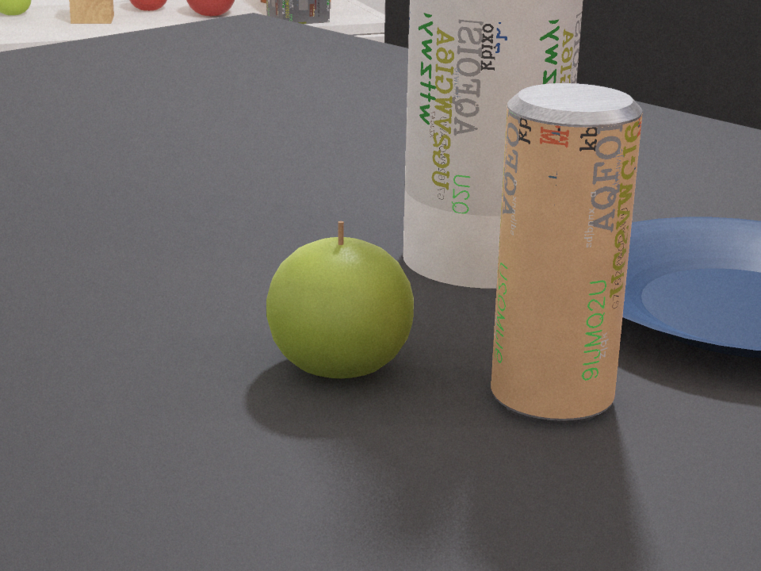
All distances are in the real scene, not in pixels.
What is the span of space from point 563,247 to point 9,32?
1.574 metres

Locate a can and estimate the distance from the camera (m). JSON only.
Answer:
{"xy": [564, 250], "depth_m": 0.512}

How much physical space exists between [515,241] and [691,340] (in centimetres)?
13.3

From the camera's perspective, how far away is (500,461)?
517mm

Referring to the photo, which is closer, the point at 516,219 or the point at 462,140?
the point at 516,219

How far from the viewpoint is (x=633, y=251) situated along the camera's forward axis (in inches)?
27.55

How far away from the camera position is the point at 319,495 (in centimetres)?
49.1

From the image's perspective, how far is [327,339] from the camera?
54.9cm

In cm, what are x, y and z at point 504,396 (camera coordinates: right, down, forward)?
(5.2, 4.7, 54.9)

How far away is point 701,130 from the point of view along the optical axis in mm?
973

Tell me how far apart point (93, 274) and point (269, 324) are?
6.31 inches

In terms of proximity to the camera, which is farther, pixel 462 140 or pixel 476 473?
pixel 462 140

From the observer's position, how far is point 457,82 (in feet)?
2.115

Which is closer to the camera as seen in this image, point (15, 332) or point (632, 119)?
point (632, 119)

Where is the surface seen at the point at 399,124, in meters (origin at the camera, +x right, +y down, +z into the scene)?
(0.014, -0.119, 0.972)

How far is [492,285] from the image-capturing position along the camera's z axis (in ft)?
2.233

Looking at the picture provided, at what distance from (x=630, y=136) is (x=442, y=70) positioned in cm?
16.6

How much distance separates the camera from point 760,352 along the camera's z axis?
59.8cm
